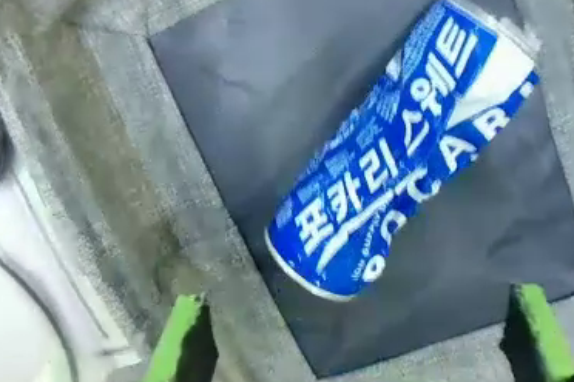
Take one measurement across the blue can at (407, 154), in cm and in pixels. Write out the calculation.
Real size ≈ 4.7 cm
Edge pixels: (352, 112), (444, 182)
Size in pixels = √((444 − 352)² + (182 − 112)²) = 116 px
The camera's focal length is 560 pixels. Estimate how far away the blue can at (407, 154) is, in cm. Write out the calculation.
Depth = focal length × real size / size in pixels = 560 × 4.7 / 116 = 22.7 cm
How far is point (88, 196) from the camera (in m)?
0.19
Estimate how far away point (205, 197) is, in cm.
25.9
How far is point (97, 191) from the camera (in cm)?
20.2
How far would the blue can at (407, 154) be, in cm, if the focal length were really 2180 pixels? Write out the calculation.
Depth = focal length × real size / size in pixels = 2180 × 4.7 / 116 = 88.3 cm
